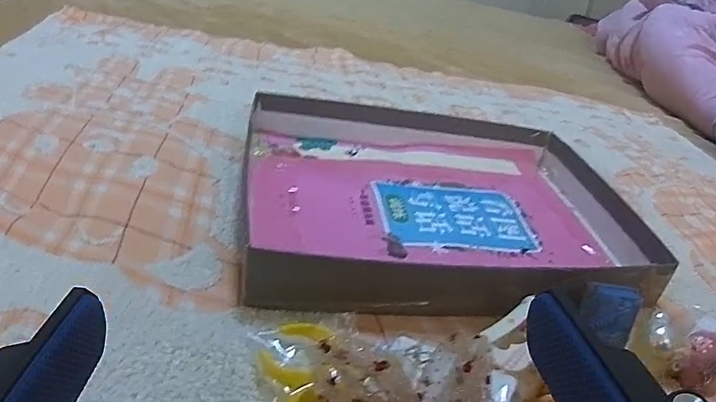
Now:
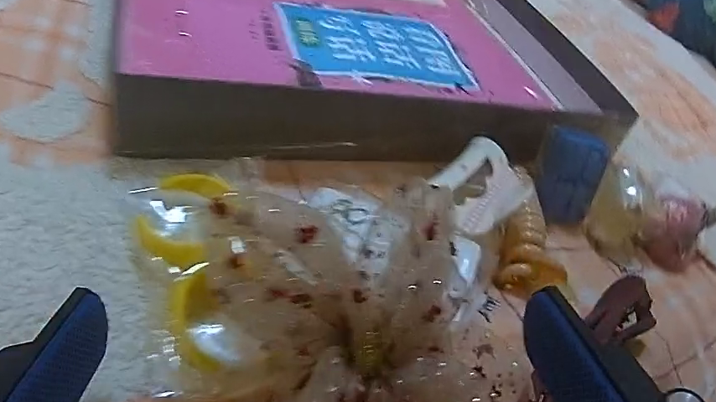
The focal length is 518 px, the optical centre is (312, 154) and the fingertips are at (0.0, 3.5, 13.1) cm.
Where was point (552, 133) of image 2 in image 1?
[592, 289]
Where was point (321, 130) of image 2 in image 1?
[404, 291]
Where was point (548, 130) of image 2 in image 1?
[589, 287]
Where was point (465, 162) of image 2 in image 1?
[513, 317]
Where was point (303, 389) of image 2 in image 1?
out of view
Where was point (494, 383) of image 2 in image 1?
out of view
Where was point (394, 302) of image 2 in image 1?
out of view
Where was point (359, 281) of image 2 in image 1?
[416, 398]
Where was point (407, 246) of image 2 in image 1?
[453, 377]
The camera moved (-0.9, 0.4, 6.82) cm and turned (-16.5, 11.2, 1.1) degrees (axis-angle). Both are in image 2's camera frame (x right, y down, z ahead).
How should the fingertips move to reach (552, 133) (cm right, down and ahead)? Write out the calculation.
Match in image 1: (592, 289)
Lens distortion: too large to triangulate
Estimated depth ≈ 23.4 cm
Right of the camera ≈ 11.8 cm
Down from the camera ≈ -1.0 cm
From the fingertips = (right, down, depth) − fingertips = (11.8, -1.0, 23.4) − (0.0, 3.5, 13.1) = (11.8, -4.5, 10.3) cm
Between the fingers? no
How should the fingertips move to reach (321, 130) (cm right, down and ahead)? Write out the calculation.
Match in image 1: (404, 291)
Lens distortion: too large to triangulate
Estimated depth ≈ 21.7 cm
Right of the camera = (x − centre x) × depth ÷ focal length = (321 − 312) × 21.7 ÷ 518 = 0.4 cm
Down from the camera = (y − centre y) × depth ÷ focal length = (130 − 154) × 21.7 ÷ 518 = -1.0 cm
From the fingertips = (right, down, depth) − fingertips = (0.4, -1.0, 21.7) − (0.0, 3.5, 13.1) = (0.4, -4.5, 8.6) cm
Between the fingers? no
